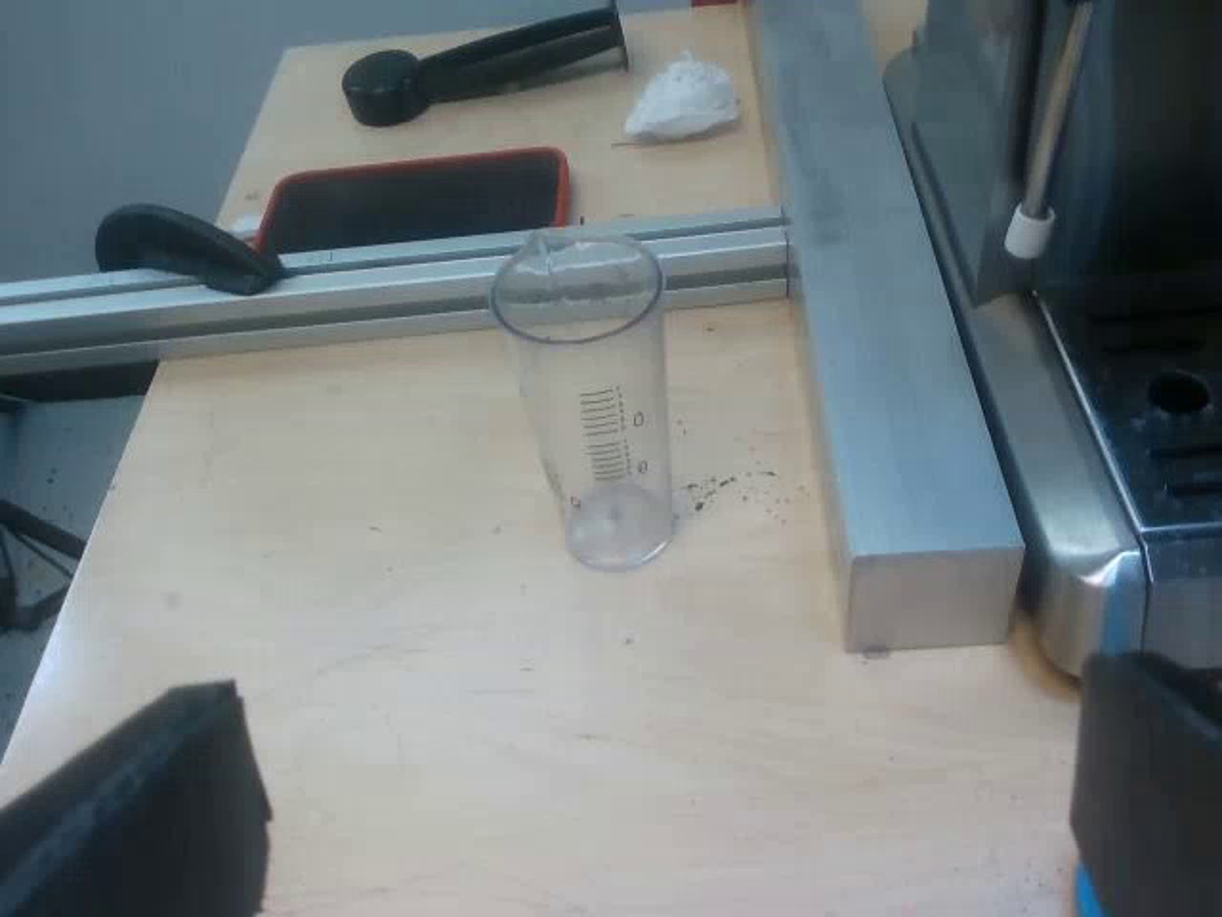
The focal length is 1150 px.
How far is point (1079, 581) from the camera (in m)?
0.331
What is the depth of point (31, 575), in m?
1.405
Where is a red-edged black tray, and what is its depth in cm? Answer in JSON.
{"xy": [409, 197], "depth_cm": 55.4}
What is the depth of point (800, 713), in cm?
36.6
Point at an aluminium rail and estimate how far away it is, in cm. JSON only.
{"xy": [382, 287], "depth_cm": 49.2}
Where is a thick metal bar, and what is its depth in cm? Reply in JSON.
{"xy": [888, 325], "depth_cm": 40.8}
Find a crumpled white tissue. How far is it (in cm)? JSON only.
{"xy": [682, 96], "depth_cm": 58.0}
